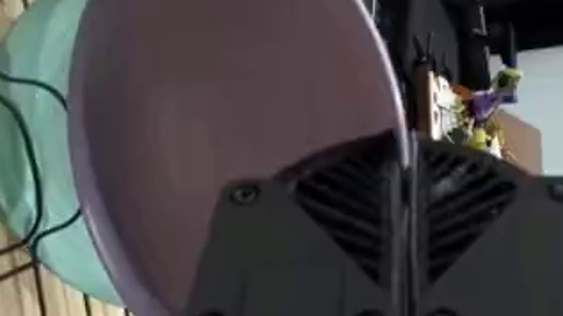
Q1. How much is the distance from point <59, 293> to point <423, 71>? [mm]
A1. Estimated: 1160 millimeters.

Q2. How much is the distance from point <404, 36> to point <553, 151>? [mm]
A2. Estimated: 2069 millimeters.

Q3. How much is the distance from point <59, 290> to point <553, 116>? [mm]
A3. Estimated: 3835 millimeters.

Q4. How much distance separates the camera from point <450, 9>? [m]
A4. That's 2.728 meters.

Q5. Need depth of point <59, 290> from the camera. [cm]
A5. The depth is 39.8 centimeters.

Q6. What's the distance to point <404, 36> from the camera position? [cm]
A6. 215.8 centimeters from the camera.

